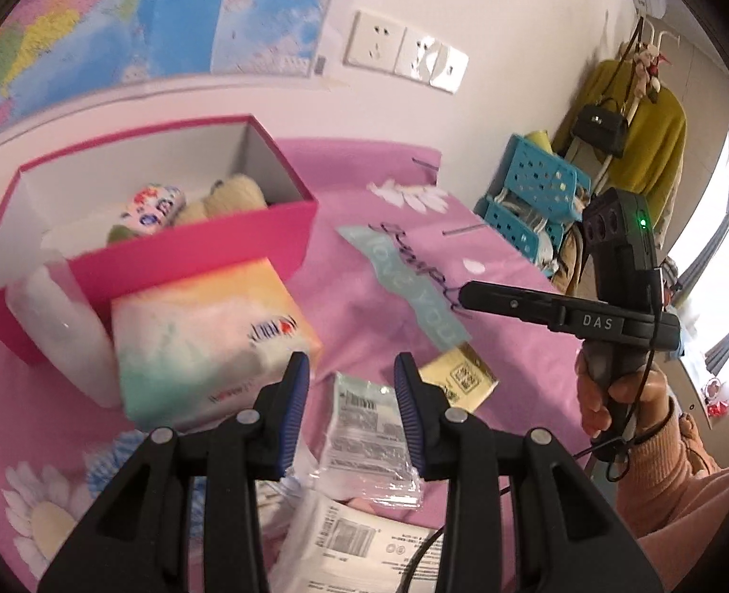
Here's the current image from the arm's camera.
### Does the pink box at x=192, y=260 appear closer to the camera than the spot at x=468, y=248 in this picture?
Yes

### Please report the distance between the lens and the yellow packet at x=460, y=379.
21.3 cm, roughly.

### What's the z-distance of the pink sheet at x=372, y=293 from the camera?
28.2 cm or so.

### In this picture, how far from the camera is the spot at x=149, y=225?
It's about 21.0 cm away.

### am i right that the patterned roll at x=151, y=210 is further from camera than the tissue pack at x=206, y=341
Yes

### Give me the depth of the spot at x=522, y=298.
It's roughly 15.6 cm from the lens.

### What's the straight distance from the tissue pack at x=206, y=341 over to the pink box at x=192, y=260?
It's about 5.8 cm.

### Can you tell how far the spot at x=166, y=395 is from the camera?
Approximately 12.0 cm.

